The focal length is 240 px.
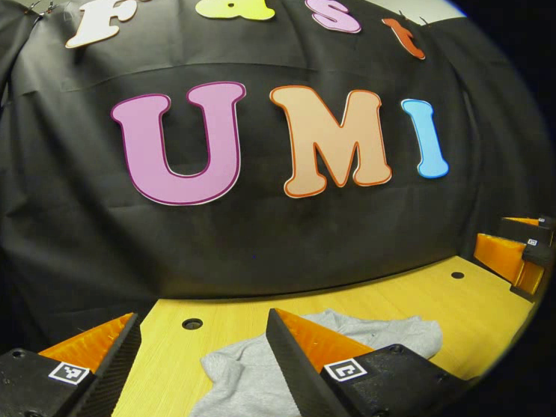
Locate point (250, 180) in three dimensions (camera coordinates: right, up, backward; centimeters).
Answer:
(-6.1, 7.3, -53.9)

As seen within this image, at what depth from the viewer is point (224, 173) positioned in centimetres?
51.9

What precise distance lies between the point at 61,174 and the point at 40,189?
0.279 feet

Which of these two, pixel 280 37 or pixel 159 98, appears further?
pixel 280 37

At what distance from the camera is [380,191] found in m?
0.59

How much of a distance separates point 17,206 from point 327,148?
0.84 m

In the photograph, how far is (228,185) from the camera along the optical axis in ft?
1.73

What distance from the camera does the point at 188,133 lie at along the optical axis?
49.9 cm

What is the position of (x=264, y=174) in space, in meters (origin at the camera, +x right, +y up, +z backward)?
(-0.029, 0.087, -0.545)

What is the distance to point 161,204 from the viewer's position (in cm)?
50.6

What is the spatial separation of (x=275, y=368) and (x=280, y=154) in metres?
0.51

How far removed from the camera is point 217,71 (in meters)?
0.50

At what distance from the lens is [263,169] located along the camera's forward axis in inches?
21.33

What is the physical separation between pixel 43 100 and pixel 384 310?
1.12 meters

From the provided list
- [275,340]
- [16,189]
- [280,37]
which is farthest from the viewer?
[280,37]

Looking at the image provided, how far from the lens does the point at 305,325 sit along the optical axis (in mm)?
119

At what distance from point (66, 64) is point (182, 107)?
1.398ft

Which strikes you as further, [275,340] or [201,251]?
[201,251]

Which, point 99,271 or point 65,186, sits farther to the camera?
point 99,271

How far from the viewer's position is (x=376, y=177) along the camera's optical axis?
1.930 feet

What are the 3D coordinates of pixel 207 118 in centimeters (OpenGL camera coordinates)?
(-14.7, 23.3, -49.2)

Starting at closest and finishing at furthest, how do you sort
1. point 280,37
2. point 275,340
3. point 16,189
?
1. point 275,340
2. point 16,189
3. point 280,37

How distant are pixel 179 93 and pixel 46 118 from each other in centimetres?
38.0
